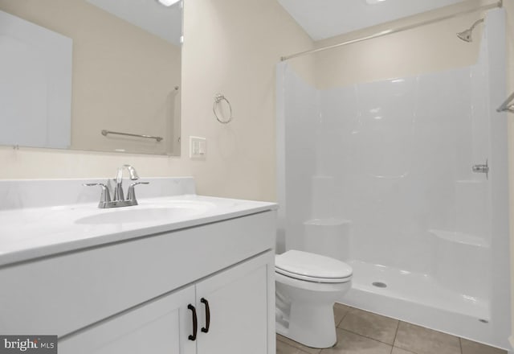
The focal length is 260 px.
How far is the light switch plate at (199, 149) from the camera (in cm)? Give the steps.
Opposite edges: (198, 136), (198, 158)
Physical span ≈ 12.1 cm
Span in pixels = 158 − 136 = 22 px
Distance from the camera = focal length × physical span ÷ span in pixels = 260 × 12.1 ÷ 22 = 143.0 cm
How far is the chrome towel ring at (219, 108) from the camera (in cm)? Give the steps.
Opposite edges: (220, 94), (224, 124)
Physical span ≈ 17.9 cm
Span in pixels = √((224 − 220)² + (124 − 94)²) = 30 px
Distance from the camera = focal length × physical span ÷ span in pixels = 260 × 17.9 ÷ 30 = 155.1 cm
